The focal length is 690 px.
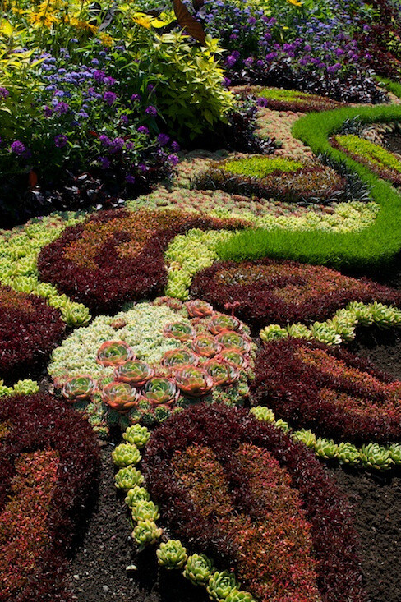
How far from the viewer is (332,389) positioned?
3412 millimetres

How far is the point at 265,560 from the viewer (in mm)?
2532

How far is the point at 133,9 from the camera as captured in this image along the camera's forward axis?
6551mm

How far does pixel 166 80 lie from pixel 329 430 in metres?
4.06

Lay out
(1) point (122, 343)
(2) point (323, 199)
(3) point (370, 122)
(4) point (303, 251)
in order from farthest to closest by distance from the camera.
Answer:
(3) point (370, 122) > (2) point (323, 199) > (4) point (303, 251) > (1) point (122, 343)

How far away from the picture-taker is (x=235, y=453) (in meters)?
2.96

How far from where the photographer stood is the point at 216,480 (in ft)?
9.29

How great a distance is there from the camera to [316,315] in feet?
13.2

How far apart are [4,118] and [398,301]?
9.77 feet

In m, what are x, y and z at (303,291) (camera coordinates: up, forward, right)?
(0.05, 4.22, 0.63)

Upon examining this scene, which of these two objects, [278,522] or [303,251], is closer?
[278,522]

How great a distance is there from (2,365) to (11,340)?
17cm

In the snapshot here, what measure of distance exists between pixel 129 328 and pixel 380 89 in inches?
266

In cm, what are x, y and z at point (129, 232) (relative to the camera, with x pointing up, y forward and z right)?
(47, 467, -48)

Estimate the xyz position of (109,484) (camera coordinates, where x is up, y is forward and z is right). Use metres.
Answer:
(-0.77, 2.89, -0.38)

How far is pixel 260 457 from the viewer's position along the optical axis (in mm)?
2958

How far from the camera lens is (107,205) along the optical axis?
16.8 ft

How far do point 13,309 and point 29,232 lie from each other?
105 cm

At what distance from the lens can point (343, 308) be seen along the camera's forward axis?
4149 mm

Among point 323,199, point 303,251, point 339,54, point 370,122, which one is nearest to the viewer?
point 303,251

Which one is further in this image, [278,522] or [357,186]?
[357,186]

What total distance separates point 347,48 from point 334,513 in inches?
339

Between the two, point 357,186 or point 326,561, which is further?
point 357,186
